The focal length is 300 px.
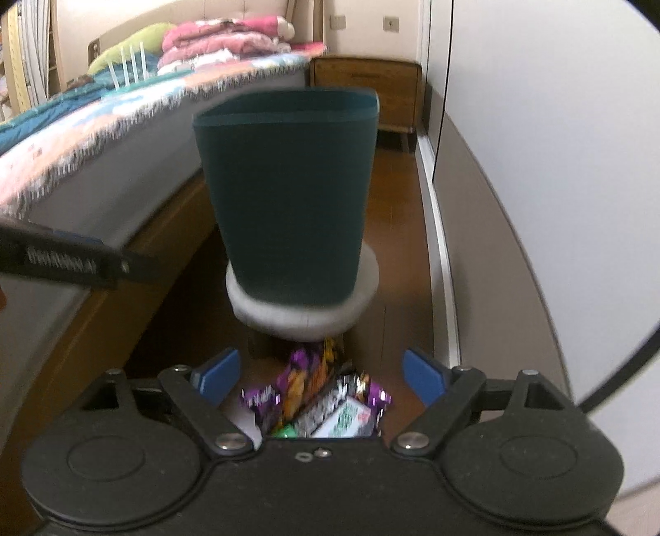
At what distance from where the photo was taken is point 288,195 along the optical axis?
329 millimetres

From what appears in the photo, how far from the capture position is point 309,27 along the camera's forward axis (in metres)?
1.173

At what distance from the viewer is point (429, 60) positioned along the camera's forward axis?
3.648 feet

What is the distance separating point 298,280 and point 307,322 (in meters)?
0.072

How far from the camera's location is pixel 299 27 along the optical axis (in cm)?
117.9

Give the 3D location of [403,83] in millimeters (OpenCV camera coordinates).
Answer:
(353, -844, 1087)

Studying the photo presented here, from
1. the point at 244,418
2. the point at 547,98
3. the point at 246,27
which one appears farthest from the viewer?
the point at 246,27

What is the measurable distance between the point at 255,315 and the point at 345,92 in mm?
378

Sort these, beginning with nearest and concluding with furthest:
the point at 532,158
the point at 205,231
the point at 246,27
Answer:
the point at 532,158 → the point at 205,231 → the point at 246,27

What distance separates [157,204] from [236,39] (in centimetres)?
75.4

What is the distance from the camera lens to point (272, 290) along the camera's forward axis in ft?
1.489

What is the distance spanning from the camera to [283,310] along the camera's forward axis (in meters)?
0.472

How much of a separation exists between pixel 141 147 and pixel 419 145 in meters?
1.137

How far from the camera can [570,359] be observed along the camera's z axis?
0.166 metres

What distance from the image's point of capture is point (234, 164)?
1.008 ft

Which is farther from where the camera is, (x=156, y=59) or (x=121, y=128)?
(x=156, y=59)

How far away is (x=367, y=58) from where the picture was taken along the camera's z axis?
1.046 m

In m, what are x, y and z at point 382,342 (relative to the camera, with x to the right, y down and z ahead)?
(0.128, 0.127, 0.629)

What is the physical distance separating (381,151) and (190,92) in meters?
1.045

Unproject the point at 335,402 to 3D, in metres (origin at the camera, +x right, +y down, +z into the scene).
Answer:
(0.026, 0.214, 0.514)

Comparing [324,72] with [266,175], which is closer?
[266,175]

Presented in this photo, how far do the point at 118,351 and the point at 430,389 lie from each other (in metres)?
0.463

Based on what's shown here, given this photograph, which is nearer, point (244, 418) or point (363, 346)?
point (244, 418)
